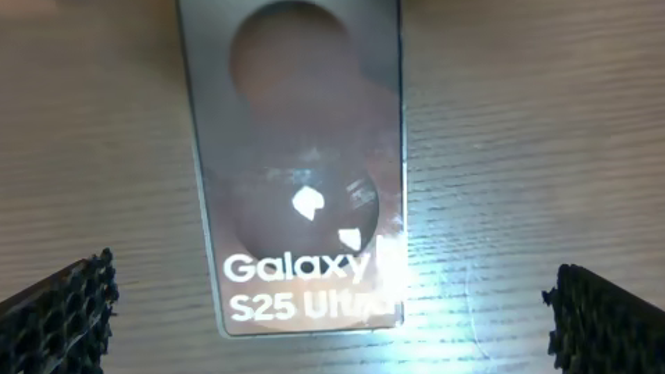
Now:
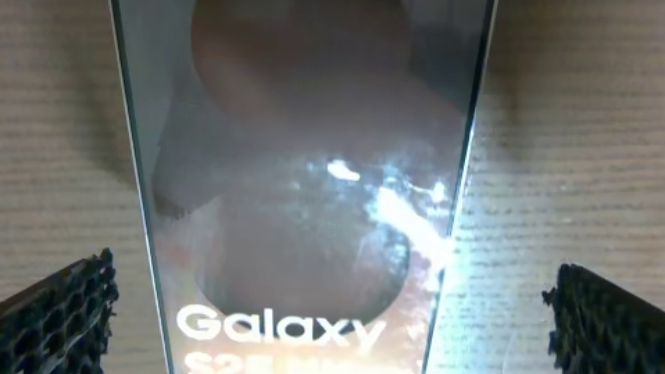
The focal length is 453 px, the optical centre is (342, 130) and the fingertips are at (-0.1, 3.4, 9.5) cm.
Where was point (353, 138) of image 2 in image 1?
[335, 126]
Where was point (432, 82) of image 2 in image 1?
[371, 78]
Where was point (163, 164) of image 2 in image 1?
[216, 153]
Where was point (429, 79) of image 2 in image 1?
[369, 76]
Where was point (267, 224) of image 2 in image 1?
[282, 190]
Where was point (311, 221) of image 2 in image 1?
[311, 187]
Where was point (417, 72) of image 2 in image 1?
[362, 72]
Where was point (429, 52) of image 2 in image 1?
[370, 59]
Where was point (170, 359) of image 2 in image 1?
[220, 302]
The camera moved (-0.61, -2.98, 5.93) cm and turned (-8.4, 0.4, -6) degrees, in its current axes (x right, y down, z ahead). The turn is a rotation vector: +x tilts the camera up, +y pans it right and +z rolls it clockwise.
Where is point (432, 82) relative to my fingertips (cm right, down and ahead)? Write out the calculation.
In image 1: (371, 78)
Lens distortion: small
Without the rotation = (371, 78) rotated by (8.4, -0.4, 6) degrees = (378, 13)
Disparity in y = 13 - 82 = -69 px
Pixels from centre = 13 - 130 = -117 px
Depth = (focal length * move down - pixels from centre * move ahead) / disparity = (453 * (-2.98) - (-117) * 5.93) / (-69) = (-1349.94 - (-693.81)) / (-69) = -656.13 / (-69) = 9.5 cm
Right of the camera = (x - centre x) * depth / focal length = (432 - 342) * 9.5 / 453 = 1.9 cm
Down from the camera = (y - centre y) * depth / focal length = (82 - 130) * 9.5 / 453 = -1.0 cm
Offset = (right, down, depth) - fingertips = (1.9, -1.0, 9.5) - (-0.1, 3.4, 9.5) = (2.0, -4.4, 0.0) cm
Is that point where the fingertips would close? no
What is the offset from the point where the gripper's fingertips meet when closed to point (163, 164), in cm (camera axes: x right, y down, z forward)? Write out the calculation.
In image 1: (216, 153)
Lens distortion: small
Without the rotation = (216, 153) rotated by (8.4, -0.4, 6) degrees = (214, 73)
Disparity in y = 73 - 164 = -91 px
Pixels from centre = 73 - 130 = -57 px
Depth = (focal length * move down - pixels from centre * move ahead) / disparity = (453 * (-2.98) - (-57) * 5.93) / (-91) = (-1349.94 - (-338.01)) / (-91) = -1011.93 / (-91) = 11.1 cm
Right of the camera = (x - centre x) * depth / focal length = (163 - 342) * 11.1 / 453 = -4.4 cm
Down from the camera = (y - centre y) * depth / focal length = (164 - 130) * 11.1 / 453 = 0.8 cm
Offset = (right, down, depth) - fingertips = (-4.4, 0.8, 11.1) - (-0.1, 3.4, 9.5) = (-4.3, -2.6, 1.6) cm
Is that point where the fingertips would close? no
